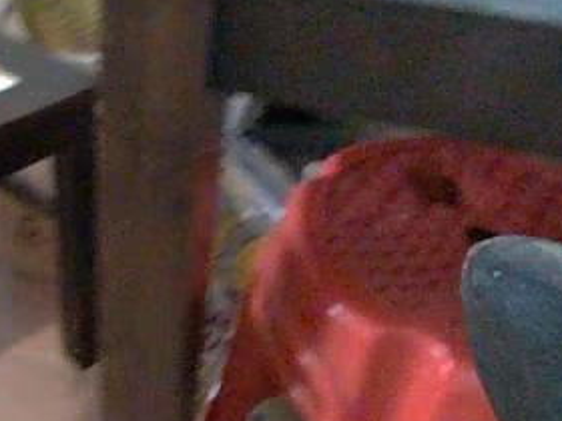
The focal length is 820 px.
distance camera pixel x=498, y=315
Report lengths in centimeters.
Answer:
10.1
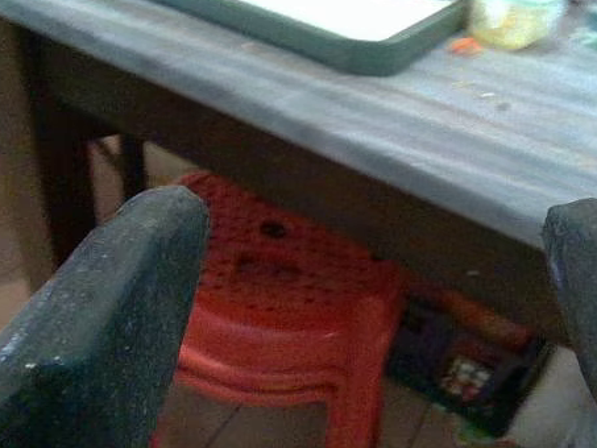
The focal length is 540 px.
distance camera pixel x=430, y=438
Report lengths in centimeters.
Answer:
93.8
